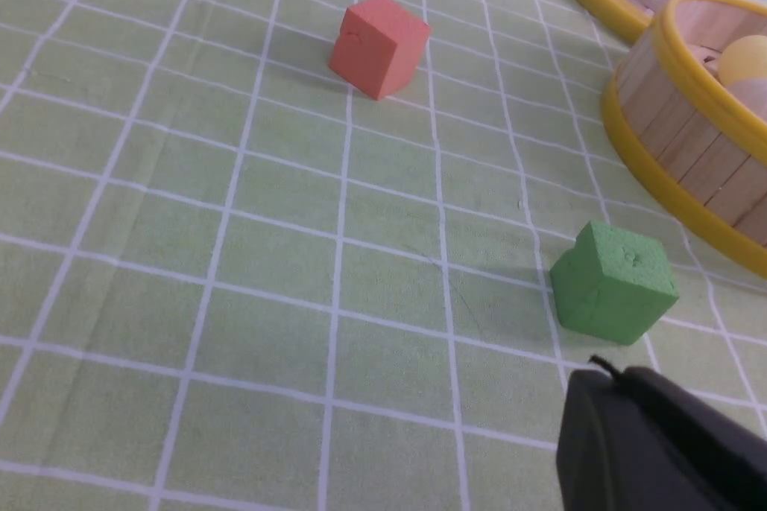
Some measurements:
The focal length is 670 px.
the green cube how wide
In millimetres, please. Format: JSON

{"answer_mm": 52}

For this image, determine the depth of the basket. In millimetres, please. Format: JSON

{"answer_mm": 357}

